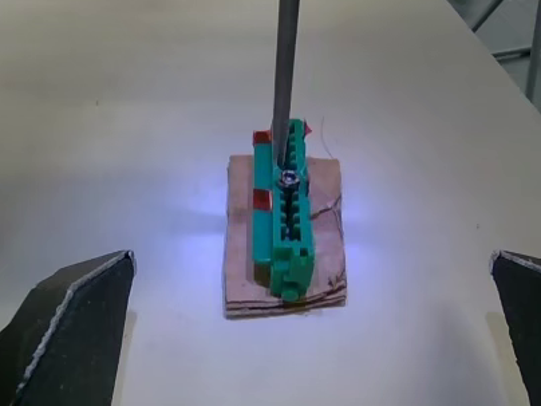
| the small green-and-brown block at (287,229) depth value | 11 centimetres |
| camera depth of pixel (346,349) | 10 centimetres |
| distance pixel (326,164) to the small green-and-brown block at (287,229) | 4 centimetres |
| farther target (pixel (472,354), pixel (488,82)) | pixel (488,82) |
